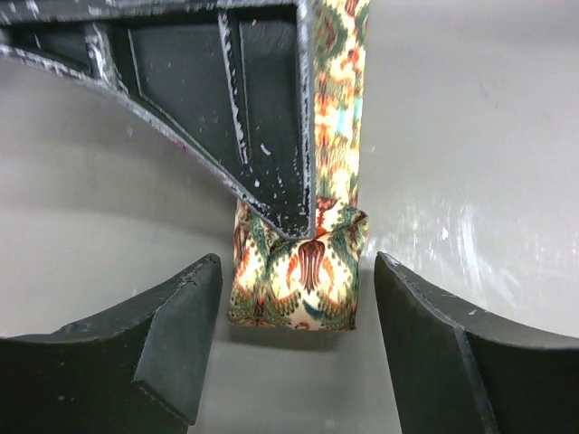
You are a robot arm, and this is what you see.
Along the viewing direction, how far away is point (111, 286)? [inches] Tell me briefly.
It's roughly 5.9 inches from the lens.
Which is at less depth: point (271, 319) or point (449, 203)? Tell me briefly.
It looks like point (271, 319) is nearer.
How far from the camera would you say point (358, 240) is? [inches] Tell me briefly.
5.2 inches, roughly.
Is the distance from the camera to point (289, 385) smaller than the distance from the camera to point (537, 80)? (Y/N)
Y
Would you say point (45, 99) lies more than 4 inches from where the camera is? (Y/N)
Y
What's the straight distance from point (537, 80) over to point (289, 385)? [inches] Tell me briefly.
I get 8.0 inches.
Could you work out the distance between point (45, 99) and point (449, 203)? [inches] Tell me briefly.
About 8.1 inches, straight-line.
